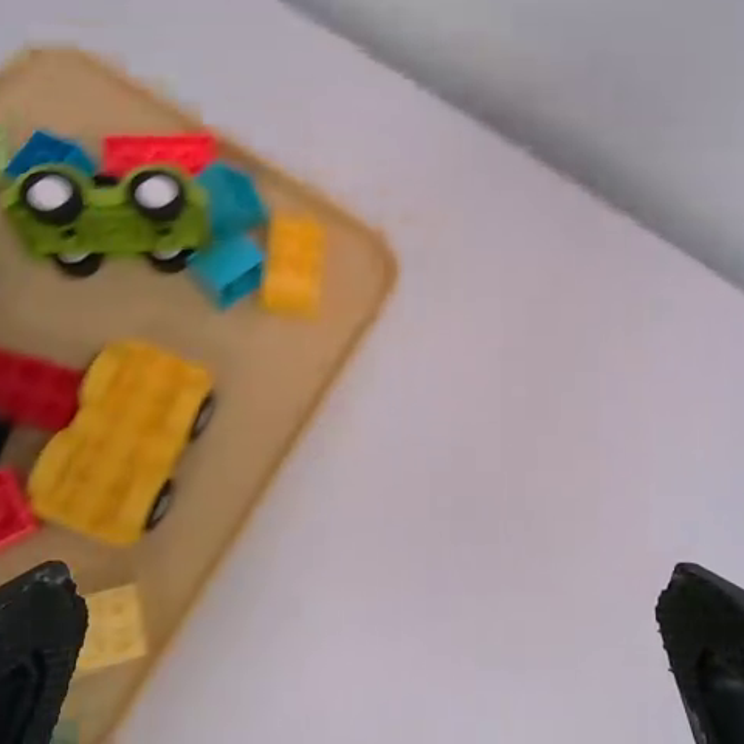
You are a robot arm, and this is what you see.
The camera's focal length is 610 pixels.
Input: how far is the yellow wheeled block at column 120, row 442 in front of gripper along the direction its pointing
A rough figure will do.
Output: approximately 18 centimetres
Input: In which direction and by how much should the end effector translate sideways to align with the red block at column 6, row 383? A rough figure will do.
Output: left by 17 centimetres
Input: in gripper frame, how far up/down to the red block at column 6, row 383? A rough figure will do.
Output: down by 6 centimetres
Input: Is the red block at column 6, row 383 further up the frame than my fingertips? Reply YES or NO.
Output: YES
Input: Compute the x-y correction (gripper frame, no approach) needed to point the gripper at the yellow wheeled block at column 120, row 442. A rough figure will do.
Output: left by 12 centimetres and down by 8 centimetres
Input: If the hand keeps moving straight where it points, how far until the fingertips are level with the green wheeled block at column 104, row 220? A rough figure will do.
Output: approximately 23 centimetres
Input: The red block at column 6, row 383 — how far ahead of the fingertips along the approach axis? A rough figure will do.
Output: approximately 19 centimetres
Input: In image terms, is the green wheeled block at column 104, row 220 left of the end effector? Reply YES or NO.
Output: YES
